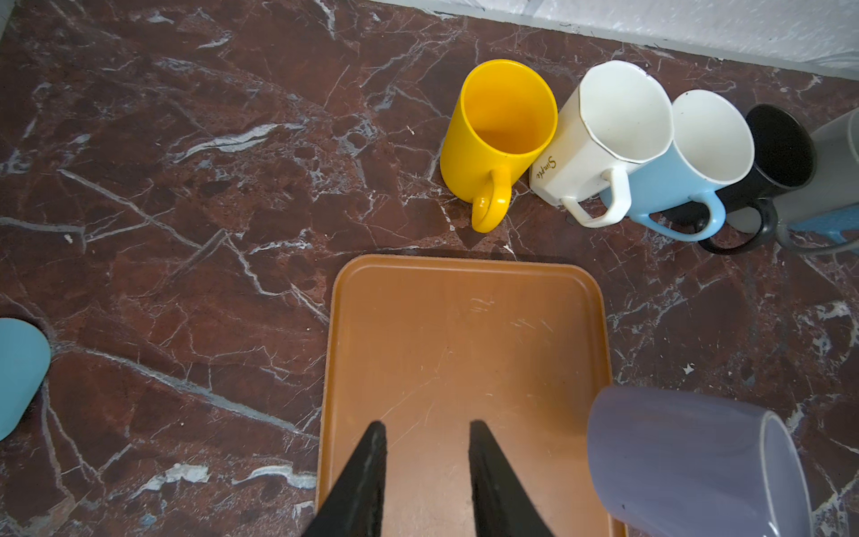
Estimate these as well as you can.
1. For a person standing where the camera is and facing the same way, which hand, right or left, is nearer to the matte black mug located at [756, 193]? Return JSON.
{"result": "right"}
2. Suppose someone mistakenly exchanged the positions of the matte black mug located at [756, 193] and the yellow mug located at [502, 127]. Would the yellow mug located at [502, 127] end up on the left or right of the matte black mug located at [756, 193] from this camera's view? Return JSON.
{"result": "right"}
